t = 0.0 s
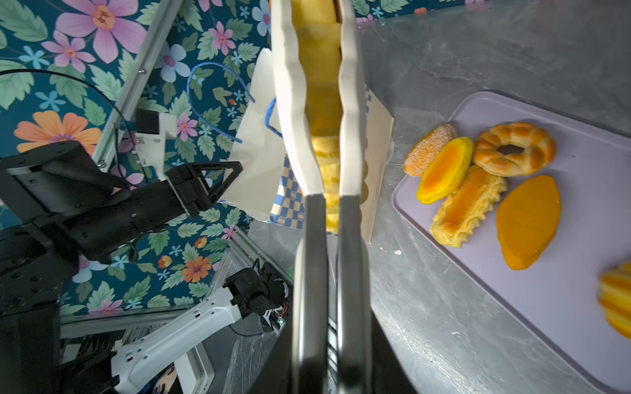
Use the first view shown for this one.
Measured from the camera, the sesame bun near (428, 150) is 40.2 centimeters away.
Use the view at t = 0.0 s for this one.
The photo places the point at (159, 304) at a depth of 67.8 centimeters.
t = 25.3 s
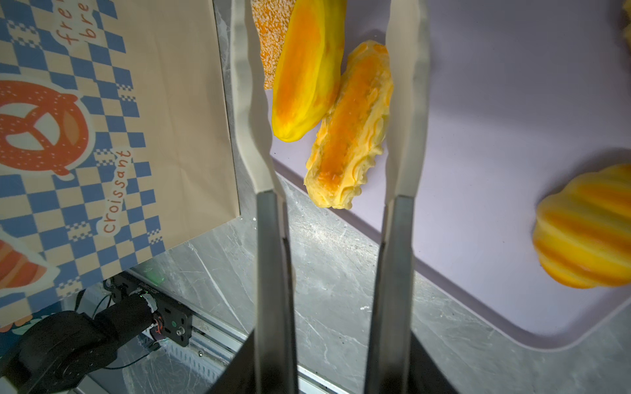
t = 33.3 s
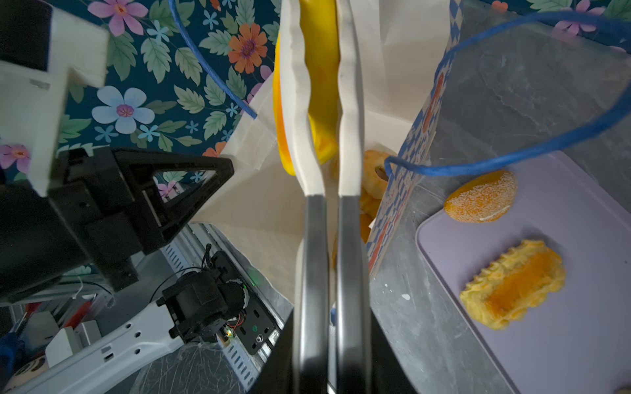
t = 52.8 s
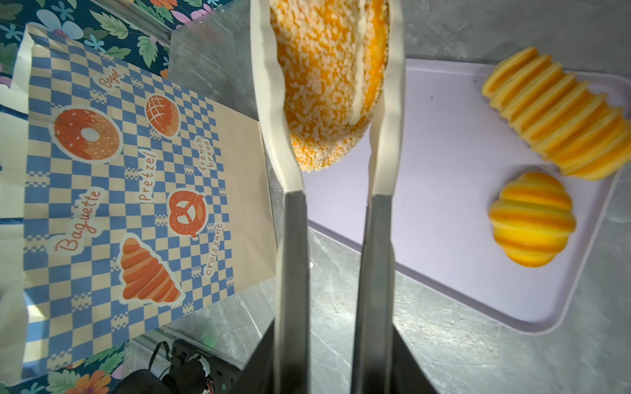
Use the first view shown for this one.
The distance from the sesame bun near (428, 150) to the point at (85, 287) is 84.2 centimeters.
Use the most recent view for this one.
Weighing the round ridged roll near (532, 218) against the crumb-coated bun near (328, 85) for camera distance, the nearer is the crumb-coated bun.
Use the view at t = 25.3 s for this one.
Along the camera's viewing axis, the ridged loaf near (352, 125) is 18.7 centimeters out.
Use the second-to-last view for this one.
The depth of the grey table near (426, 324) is 36.2 centimeters.
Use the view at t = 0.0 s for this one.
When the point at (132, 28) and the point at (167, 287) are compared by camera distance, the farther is the point at (167, 287).
